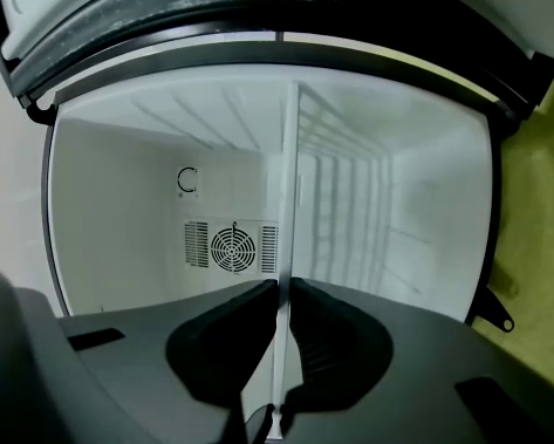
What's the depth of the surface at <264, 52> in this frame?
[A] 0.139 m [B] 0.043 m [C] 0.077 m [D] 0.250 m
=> [C]
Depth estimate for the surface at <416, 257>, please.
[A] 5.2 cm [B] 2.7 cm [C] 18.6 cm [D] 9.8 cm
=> [C]
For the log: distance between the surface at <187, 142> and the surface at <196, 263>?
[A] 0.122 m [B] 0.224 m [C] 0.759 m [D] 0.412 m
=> [B]
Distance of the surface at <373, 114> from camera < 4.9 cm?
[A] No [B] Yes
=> [A]
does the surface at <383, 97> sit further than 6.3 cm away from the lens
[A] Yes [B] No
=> [A]
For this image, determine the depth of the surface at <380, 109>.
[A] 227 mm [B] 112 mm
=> [B]
